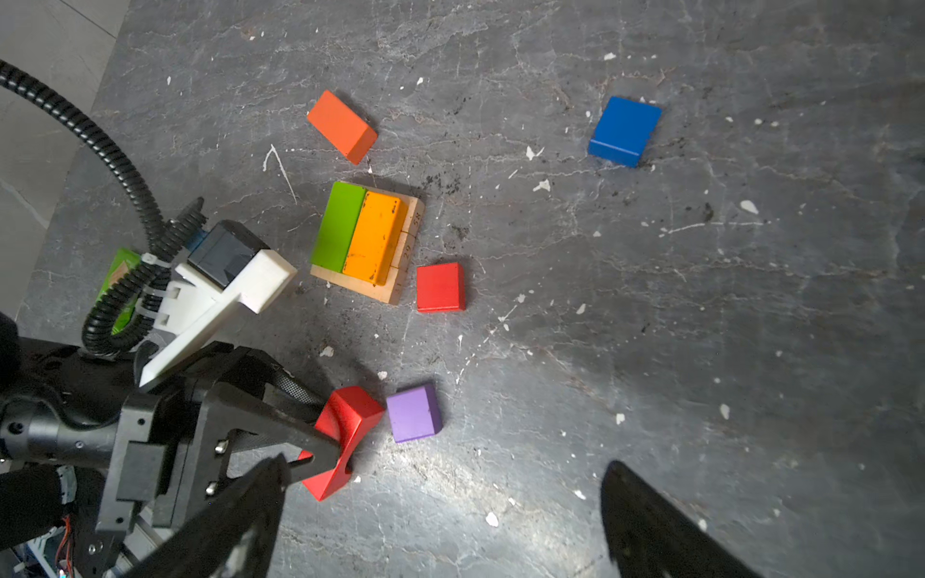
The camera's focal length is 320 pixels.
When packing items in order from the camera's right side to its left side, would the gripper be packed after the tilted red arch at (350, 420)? no
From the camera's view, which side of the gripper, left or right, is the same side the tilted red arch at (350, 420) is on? left
